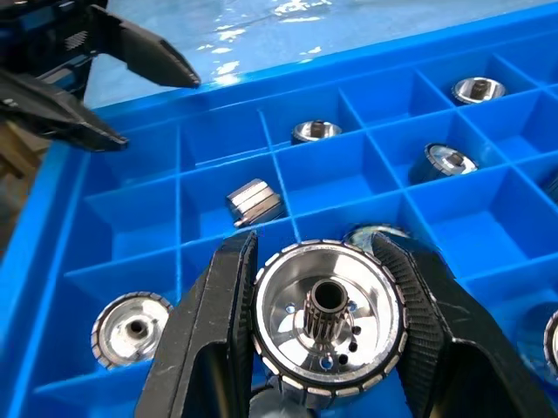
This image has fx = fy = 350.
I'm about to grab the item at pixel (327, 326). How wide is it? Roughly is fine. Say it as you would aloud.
three centimetres
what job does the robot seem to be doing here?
it seems to be picking metal parts out of a divided tray or placing them into it.
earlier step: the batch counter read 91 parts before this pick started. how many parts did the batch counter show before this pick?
the batch counter showed 91 parts.
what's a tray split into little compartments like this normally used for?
it's used for keeping small parts sorted and separated.
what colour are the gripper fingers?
black
